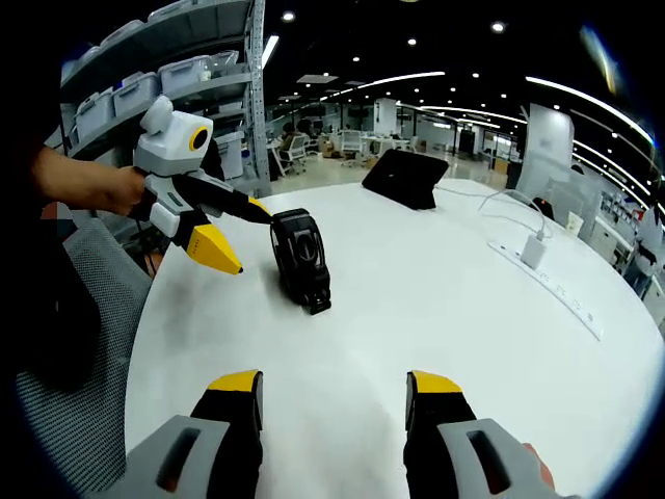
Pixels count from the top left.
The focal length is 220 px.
Question: Between the spot at pixel column 429, row 259 and the spot at pixel column 384, row 400, which is further from where the shot was taken? Return JSON.
Answer: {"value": "spot at pixel column 429, row 259"}

Question: Compared with the spot at pixel column 505, row 349, is the spot at pixel column 425, row 216 closer to the camera? Return JSON.
Answer: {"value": false}

Question: Measured from the camera, is the spot at pixel column 420, row 304 farther than the spot at pixel column 302, row 201? Return JSON.
Answer: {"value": false}

